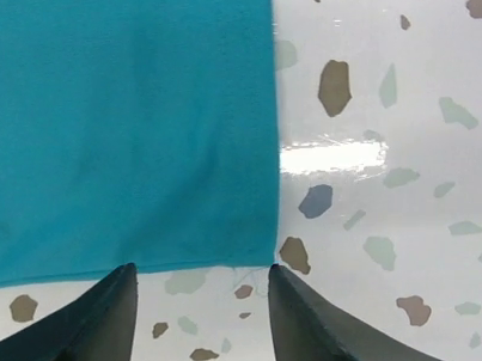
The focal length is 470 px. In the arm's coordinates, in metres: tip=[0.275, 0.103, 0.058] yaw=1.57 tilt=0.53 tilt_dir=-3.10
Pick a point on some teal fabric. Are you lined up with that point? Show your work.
Teal fabric: at (46, 102)
Spot straight below the gripper: (205, 221)
Offset right in the image ≈ -0.061 m
Offset up in the image ≈ 0.049 m
Image right, in the arm's axes = (cos(yaw), sin(yaw)) = (cos(1.57), sin(1.57)) = (0.001, 1.000)
Image up, in the arm's axes = (-sin(yaw), cos(yaw)) = (-1.000, 0.001)
Move = offset right × image right + offset up × image up = -0.061 × (0.001, 1.000) + 0.049 × (-1.000, 0.001) = (-0.049, -0.061) m
New position = tip + move = (0.275, 0.103) + (-0.049, -0.061) = (0.226, 0.042) m
Length of the move = √((-0.049)² + (-0.061)²) = 0.078 m
Lined up (within 0.02 m)? 0.078 ≥ 0.02, so no
